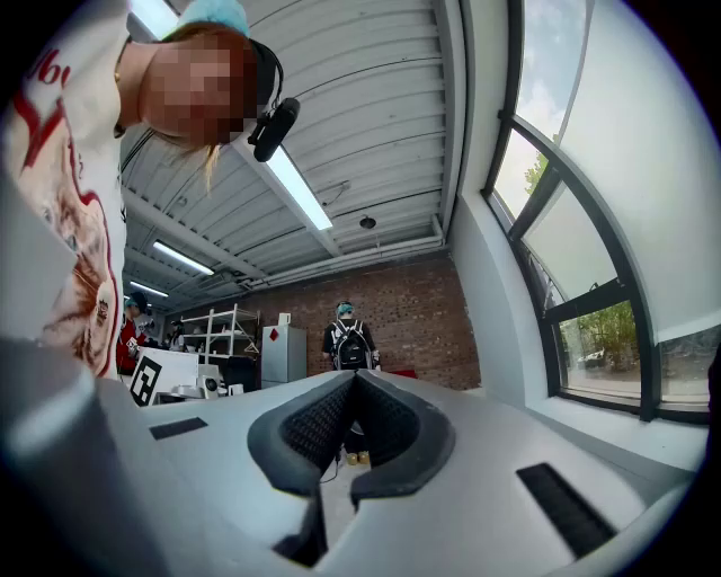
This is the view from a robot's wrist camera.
Q1. Give me the range from the camera to the person at (349, 337). [m] Use a full sentence. It may not be in the frame, in which case answer "unknown".
A1. By my estimate, the person at (349, 337) is 1.59 metres from the camera.

Q2. Please determine whether the spot at (243, 154) is closer to the camera than the spot at (264, 260).
A2. Yes

Q3. Where in the image can you see a brick wall? It may not be in the frame, in which case answer "unknown".
A3. (428, 321)

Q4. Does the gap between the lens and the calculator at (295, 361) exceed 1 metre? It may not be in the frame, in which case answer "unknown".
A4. unknown

